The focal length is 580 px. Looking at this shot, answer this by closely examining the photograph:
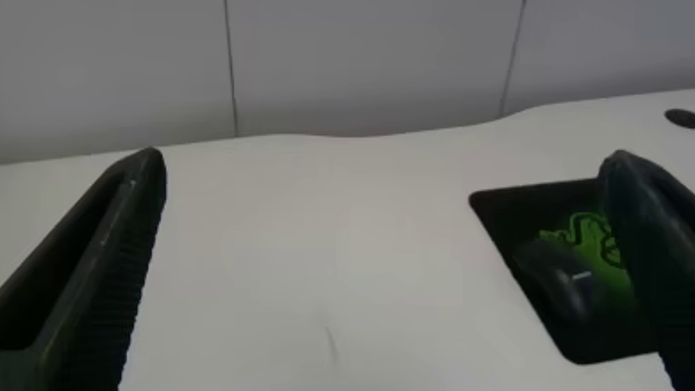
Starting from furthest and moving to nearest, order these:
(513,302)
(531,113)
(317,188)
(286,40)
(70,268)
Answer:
(531,113)
(286,40)
(317,188)
(513,302)
(70,268)

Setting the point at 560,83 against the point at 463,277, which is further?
the point at 560,83

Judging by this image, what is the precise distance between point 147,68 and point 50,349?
0.705 metres

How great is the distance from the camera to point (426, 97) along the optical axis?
0.850 m

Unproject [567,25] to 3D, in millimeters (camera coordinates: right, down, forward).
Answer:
(323, -249, 847)

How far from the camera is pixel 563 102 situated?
0.926 metres

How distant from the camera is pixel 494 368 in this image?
1.632ft

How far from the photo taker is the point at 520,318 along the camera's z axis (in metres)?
0.544

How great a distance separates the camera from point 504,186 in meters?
0.712

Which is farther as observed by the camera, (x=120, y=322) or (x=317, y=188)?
(x=317, y=188)

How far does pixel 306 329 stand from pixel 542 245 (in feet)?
0.872

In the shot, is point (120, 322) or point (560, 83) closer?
point (120, 322)

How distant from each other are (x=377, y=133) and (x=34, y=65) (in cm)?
46.4

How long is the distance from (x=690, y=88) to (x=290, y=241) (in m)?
0.801

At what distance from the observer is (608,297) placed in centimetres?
57.2

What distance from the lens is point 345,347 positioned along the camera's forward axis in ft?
1.674

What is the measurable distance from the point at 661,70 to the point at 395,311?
0.707 metres

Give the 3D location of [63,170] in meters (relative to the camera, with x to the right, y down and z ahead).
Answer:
(-0.355, -0.031, 0.712)

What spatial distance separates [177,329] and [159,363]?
0.037m

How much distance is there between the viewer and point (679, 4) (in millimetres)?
893

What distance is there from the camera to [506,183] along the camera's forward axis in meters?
0.716

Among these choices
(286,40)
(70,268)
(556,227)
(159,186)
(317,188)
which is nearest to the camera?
(70,268)

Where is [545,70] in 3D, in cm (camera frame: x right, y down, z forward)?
(30.2, -19.0, 87.9)
